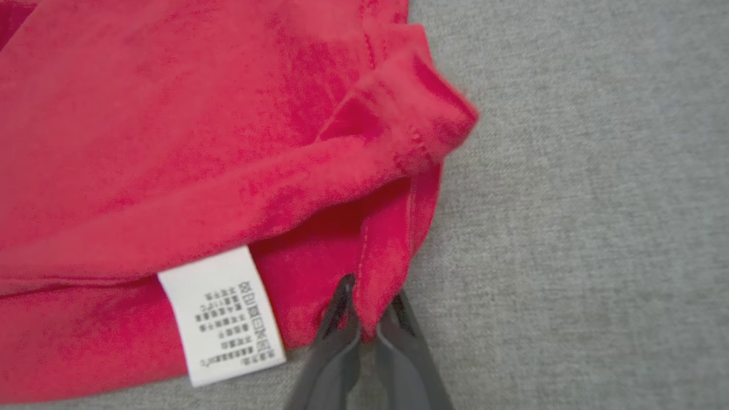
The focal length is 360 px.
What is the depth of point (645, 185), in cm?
9.2
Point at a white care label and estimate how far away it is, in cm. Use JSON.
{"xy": [223, 313], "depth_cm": 8.6}
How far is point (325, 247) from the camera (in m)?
0.10
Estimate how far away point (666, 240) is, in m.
0.09
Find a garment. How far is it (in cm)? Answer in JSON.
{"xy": [154, 143], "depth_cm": 12.9}
